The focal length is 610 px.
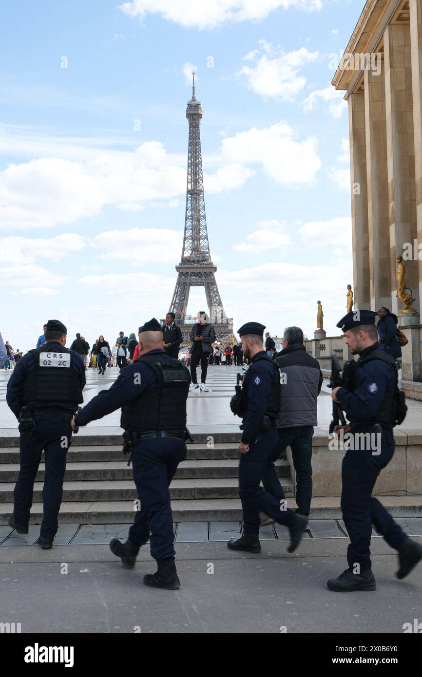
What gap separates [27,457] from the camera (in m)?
5.71

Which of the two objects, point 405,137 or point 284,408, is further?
point 405,137

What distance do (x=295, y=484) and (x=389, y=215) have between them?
17494 millimetres

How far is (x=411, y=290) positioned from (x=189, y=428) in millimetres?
13881

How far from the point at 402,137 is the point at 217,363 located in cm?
2824

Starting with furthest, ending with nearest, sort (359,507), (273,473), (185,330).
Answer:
(185,330) → (273,473) → (359,507)

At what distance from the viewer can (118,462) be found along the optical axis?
289 inches

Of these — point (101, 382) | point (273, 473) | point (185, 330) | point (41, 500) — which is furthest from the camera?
point (185, 330)

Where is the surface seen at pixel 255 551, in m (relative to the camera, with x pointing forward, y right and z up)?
(5.33, 0.39, -1.87)

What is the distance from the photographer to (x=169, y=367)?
4.82 metres

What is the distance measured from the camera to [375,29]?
2248cm

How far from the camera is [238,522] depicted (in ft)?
20.5

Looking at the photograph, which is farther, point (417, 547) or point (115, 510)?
point (115, 510)

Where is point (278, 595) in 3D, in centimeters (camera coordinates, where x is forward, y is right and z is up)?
(433, 48, -183)

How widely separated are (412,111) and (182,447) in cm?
1887

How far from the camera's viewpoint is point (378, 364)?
4.43 meters

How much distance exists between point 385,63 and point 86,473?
1952 centimetres

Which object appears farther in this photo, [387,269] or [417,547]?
[387,269]

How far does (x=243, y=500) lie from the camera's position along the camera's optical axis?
5.27 m

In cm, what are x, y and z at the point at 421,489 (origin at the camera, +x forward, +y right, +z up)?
(670, 233, -166)

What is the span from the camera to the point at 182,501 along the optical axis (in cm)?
664

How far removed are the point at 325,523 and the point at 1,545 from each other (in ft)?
10.3

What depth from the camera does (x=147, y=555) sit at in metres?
5.30
